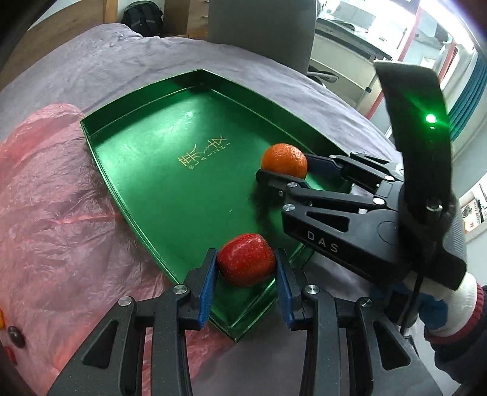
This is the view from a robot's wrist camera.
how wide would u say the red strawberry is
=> 0.033 m
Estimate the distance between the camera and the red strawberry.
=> 0.104 m
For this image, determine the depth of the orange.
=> 0.155 m
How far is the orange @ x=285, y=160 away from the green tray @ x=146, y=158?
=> 0.143 m
